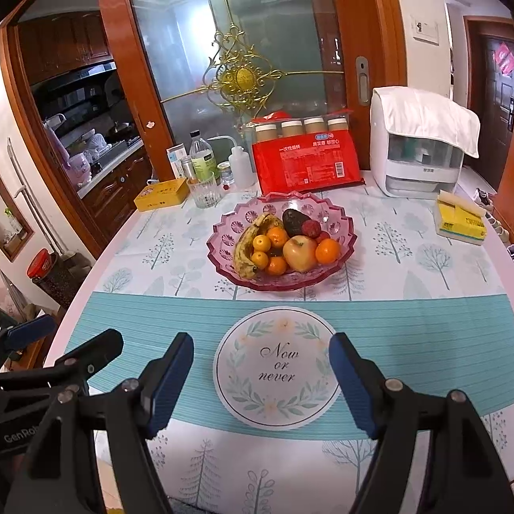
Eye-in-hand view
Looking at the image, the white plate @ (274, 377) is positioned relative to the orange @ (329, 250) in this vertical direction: down.
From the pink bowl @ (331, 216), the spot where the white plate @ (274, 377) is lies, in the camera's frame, 12.4 centimetres left, 26.8 centimetres down and 13.9 centimetres back.
